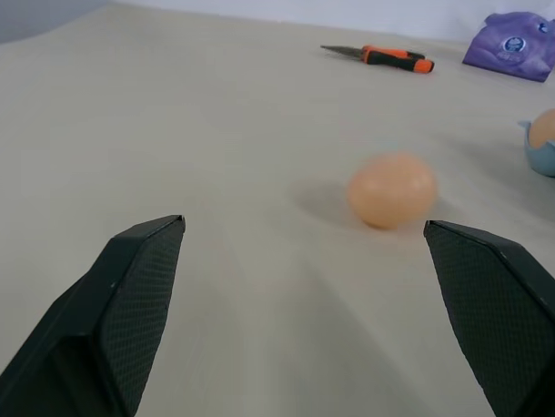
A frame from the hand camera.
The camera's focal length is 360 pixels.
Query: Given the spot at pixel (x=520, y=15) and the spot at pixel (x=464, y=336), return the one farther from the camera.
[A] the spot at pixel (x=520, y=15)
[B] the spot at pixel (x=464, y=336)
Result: A
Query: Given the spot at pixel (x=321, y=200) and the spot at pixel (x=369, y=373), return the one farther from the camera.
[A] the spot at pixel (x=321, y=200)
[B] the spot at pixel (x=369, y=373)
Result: A
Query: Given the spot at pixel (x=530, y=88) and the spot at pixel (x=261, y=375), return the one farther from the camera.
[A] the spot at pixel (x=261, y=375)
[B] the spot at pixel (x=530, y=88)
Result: B
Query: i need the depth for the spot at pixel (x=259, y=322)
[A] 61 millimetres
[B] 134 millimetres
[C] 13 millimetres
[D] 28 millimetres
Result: B
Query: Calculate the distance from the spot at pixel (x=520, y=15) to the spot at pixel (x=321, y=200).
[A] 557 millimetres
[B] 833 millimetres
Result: A
